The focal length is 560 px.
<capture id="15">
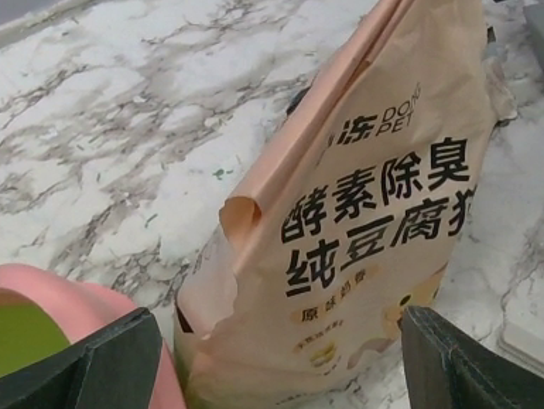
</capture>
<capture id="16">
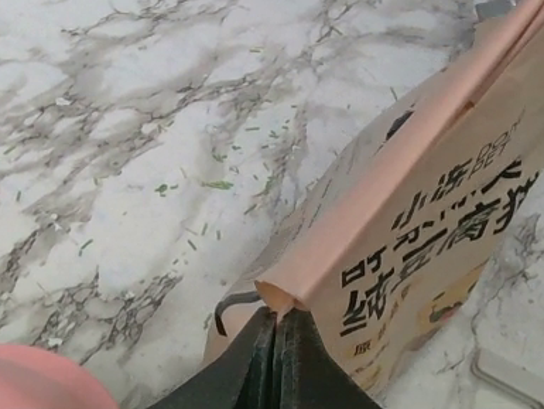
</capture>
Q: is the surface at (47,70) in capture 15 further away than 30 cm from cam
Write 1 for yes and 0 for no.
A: 1
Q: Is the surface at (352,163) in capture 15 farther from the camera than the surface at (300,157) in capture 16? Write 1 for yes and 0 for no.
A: 0
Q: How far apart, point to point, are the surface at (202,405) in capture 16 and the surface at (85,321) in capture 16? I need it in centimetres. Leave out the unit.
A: 31.2
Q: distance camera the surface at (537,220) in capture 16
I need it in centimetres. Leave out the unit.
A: 46.3
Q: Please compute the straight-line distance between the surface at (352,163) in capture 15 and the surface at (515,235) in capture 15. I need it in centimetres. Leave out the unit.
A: 29.3
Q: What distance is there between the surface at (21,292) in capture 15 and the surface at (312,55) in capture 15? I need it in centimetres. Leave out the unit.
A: 41.3
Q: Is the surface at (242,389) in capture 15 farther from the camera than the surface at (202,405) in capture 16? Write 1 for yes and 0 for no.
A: 1
